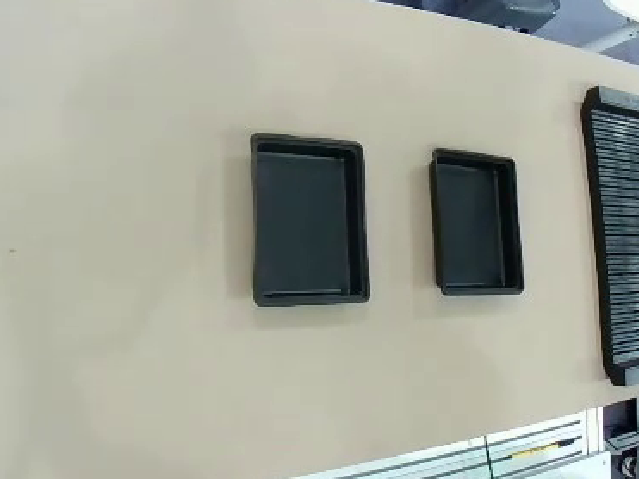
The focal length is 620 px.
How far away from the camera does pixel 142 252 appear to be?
2.119 ft

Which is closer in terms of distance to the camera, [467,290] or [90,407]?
[90,407]

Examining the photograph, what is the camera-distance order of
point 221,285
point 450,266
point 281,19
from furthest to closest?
point 450,266 → point 281,19 → point 221,285

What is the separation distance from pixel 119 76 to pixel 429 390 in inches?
20.97

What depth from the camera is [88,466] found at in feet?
1.94

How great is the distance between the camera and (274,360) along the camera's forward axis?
0.69 meters

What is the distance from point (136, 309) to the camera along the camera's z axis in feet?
2.09

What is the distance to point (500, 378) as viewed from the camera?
0.81 meters

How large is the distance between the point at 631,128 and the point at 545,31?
1.38 metres

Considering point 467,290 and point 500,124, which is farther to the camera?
point 500,124

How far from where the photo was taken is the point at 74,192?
2.045 feet

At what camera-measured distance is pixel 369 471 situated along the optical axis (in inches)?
34.09

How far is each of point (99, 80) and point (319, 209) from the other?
0.971ft

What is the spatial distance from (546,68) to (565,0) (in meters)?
1.61

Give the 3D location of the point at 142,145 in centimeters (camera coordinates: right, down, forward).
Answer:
(-19.4, -10.5, 65.9)

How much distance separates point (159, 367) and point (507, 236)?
48.8 centimetres

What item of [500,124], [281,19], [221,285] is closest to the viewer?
[221,285]

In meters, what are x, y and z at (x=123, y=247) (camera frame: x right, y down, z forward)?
(-0.208, 0.005, 0.638)

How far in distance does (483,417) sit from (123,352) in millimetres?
476

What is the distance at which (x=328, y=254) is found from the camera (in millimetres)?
731

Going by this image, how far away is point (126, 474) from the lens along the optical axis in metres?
0.61

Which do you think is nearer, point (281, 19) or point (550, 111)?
point (281, 19)

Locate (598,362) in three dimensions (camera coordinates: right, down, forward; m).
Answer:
(0.438, 0.188, 0.895)
